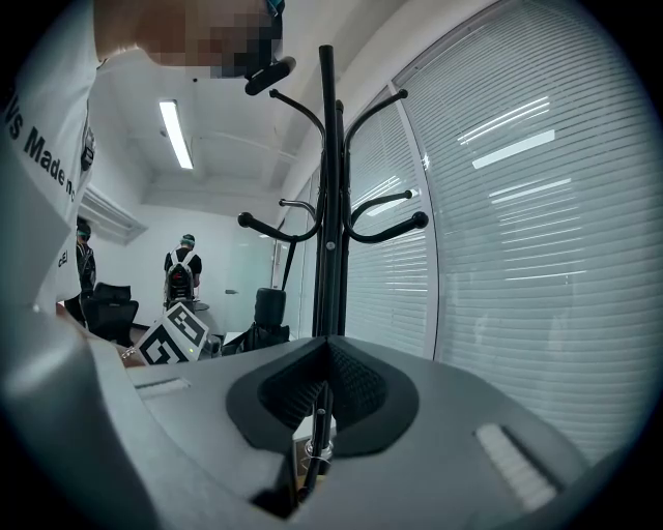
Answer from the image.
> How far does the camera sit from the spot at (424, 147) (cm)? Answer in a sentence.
The distance from the camera to the spot at (424, 147) is 51.9 cm.
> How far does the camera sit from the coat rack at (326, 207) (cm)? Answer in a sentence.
The distance from the camera to the coat rack at (326, 207) is 27.6 cm.
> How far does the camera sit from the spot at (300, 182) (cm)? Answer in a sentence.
The distance from the camera to the spot at (300, 182) is 219.4 cm.
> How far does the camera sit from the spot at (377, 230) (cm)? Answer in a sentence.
The distance from the camera to the spot at (377, 230) is 74.4 cm.
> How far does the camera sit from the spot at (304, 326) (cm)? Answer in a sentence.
The distance from the camera to the spot at (304, 326) is 145.2 cm.
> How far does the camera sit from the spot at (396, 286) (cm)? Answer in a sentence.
The distance from the camera to the spot at (396, 286) is 61.7 cm.
